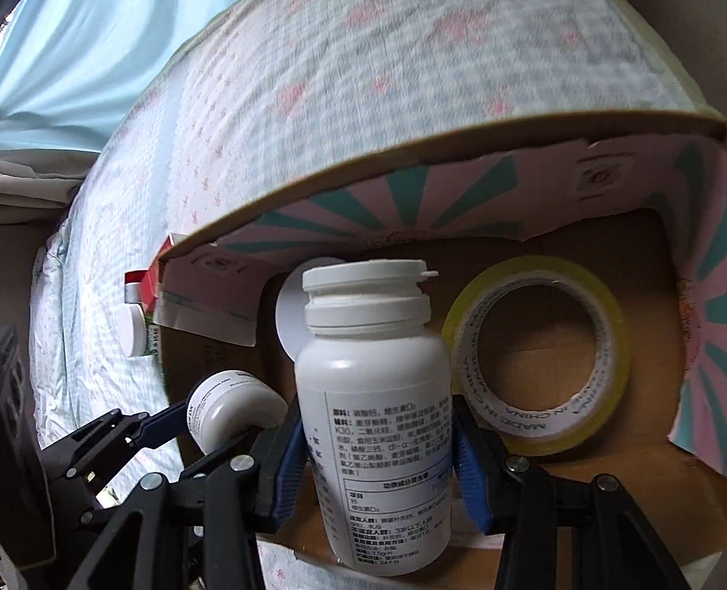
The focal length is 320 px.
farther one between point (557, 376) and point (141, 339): Point (141, 339)
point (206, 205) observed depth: 315 millimetres
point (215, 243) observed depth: 165 millimetres
